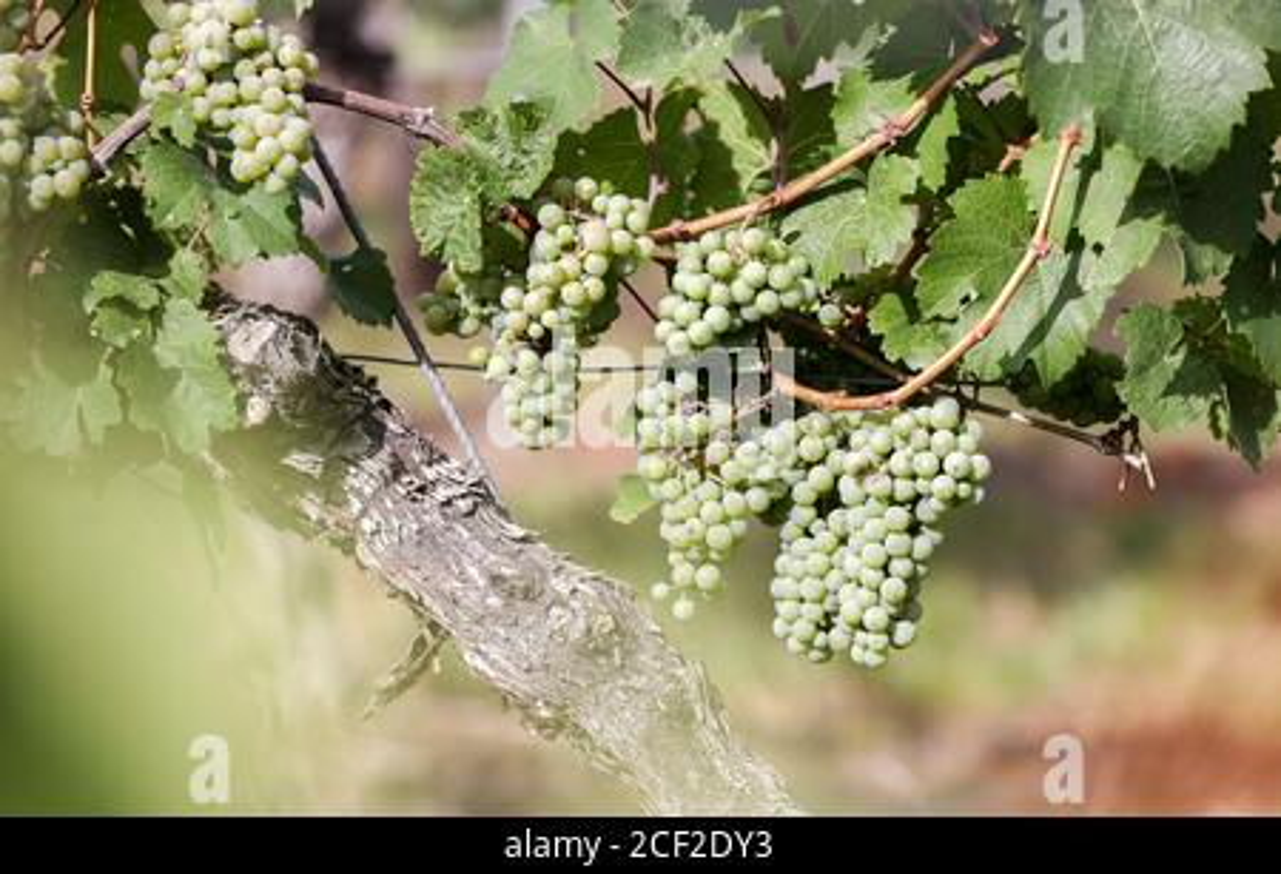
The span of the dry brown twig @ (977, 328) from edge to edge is 7 mm.
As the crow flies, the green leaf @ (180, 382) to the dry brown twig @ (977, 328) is 345 mm.
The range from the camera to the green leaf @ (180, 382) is 1204 mm.
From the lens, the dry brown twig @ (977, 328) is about 1192 mm away.
